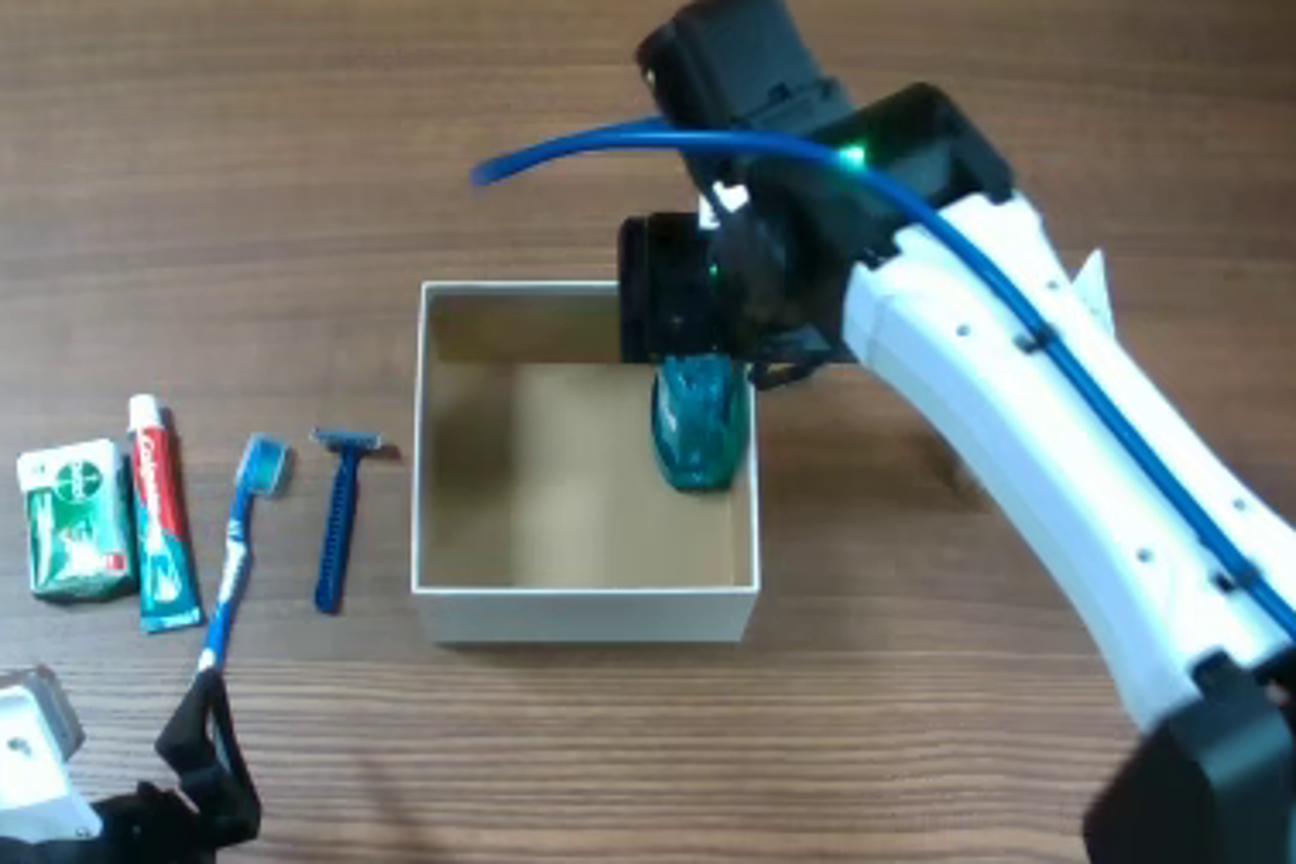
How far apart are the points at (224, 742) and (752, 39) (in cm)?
40.9
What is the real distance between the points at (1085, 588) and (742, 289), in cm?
21.1
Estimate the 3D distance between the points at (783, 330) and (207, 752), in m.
0.32
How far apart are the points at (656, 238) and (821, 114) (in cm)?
13.2
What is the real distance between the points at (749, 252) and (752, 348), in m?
0.15
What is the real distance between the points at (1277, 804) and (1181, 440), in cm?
11.3
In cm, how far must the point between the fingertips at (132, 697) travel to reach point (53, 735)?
4.7
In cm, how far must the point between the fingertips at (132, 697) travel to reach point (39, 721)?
4.8
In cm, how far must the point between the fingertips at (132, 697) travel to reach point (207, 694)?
6.0
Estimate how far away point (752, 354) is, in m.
0.72
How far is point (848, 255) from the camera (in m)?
0.52
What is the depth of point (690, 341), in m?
0.71
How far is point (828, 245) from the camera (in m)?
0.53
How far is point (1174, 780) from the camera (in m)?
0.45
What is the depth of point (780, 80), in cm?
58.7
